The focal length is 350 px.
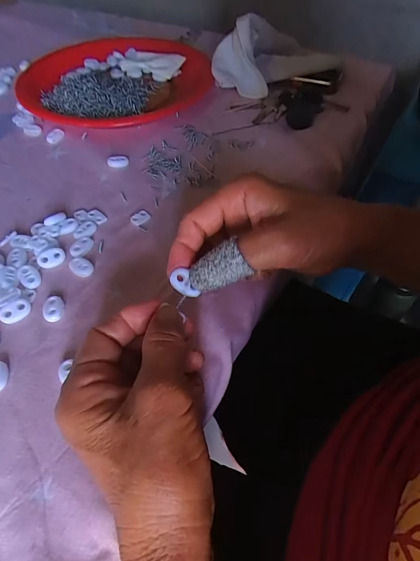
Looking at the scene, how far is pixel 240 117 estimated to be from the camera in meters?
0.446

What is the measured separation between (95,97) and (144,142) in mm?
93

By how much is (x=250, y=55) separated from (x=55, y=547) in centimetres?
51.8

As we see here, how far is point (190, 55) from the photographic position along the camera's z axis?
1.638 ft

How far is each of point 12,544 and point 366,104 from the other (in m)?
0.582

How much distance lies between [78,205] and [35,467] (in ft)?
0.764

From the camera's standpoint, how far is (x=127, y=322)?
0.689ft

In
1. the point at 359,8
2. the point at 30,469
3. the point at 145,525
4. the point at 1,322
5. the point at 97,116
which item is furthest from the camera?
the point at 359,8

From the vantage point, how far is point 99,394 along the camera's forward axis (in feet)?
0.566

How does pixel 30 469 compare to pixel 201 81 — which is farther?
pixel 201 81

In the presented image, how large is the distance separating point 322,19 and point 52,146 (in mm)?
668

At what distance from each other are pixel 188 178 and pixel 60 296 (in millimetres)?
177

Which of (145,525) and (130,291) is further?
(130,291)

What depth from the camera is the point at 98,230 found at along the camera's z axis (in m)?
0.323

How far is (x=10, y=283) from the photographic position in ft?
0.919

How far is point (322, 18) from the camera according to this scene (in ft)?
2.425

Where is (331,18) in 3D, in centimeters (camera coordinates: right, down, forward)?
(26.2, -56.4, 75.6)

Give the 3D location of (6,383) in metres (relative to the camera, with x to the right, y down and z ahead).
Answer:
(-0.136, 0.069, 0.234)

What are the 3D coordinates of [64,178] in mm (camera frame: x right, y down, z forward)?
(-155, -109, 375)

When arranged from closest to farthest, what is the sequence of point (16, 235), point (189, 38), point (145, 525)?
point (145, 525)
point (16, 235)
point (189, 38)

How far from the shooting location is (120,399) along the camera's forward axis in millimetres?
174

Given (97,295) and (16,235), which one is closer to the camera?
(97,295)

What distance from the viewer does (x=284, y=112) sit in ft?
1.478
